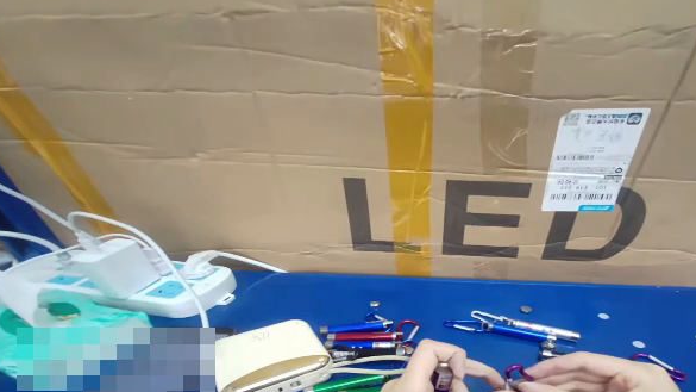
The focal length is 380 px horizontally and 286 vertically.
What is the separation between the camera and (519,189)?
38.2 cm

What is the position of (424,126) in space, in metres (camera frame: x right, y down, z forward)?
(0.075, -0.084, 0.381)

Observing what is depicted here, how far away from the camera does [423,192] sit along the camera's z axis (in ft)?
1.363

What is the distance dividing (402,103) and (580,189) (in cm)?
20.8

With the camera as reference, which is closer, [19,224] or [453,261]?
[453,261]

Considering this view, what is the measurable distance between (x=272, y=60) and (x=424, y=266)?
305 millimetres

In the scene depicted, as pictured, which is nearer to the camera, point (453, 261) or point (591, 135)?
point (591, 135)

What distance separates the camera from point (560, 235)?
392 millimetres

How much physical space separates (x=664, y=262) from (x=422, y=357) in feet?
1.218

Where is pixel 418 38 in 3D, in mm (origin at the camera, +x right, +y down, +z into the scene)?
(62, -161, 348)

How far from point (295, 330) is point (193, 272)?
17.7 cm

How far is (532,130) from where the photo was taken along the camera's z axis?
35.3cm

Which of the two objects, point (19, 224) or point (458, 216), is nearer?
point (458, 216)

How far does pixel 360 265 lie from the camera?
48.0 cm

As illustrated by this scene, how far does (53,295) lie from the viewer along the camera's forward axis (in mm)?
418

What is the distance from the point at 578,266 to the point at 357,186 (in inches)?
11.50

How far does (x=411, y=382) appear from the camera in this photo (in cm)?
18.6

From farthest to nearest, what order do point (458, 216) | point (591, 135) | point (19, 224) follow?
point (19, 224)
point (458, 216)
point (591, 135)

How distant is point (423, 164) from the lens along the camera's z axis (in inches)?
15.80

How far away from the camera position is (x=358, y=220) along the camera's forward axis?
1.489 ft

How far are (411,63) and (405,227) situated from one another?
0.207 m

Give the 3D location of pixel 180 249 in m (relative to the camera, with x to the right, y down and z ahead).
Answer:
(-0.208, 0.094, 0.529)

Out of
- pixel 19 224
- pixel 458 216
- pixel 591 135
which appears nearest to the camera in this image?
pixel 591 135
